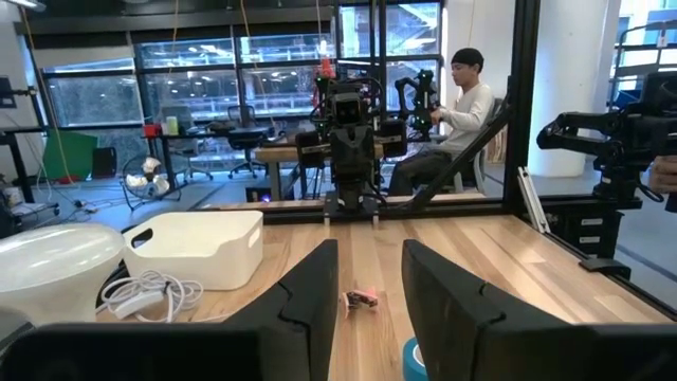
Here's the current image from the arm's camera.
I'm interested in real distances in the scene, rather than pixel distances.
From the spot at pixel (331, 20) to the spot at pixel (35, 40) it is 11.1 ft.
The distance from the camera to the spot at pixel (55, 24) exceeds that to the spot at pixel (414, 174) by 4.5 ft.
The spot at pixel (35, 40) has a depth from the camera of 12.7 ft.
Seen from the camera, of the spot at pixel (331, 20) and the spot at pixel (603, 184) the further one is the spot at pixel (331, 20).
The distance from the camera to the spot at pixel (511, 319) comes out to 0.2 ft.
